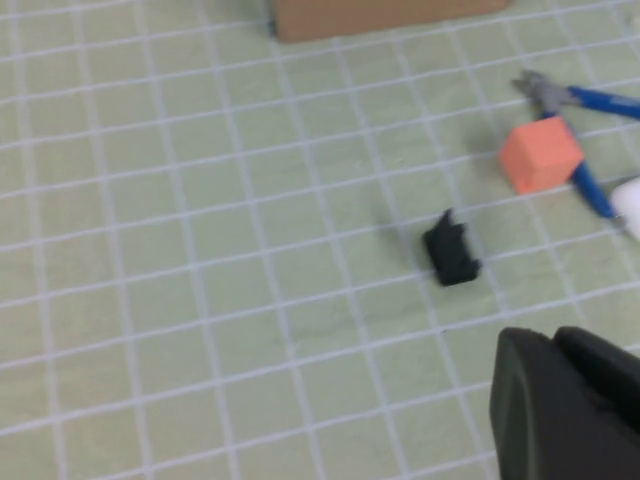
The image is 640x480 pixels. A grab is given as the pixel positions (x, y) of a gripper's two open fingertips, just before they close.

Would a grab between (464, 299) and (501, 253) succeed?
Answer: No

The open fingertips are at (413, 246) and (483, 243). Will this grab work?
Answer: Yes

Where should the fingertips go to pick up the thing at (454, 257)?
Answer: [[423, 270], [471, 222]]

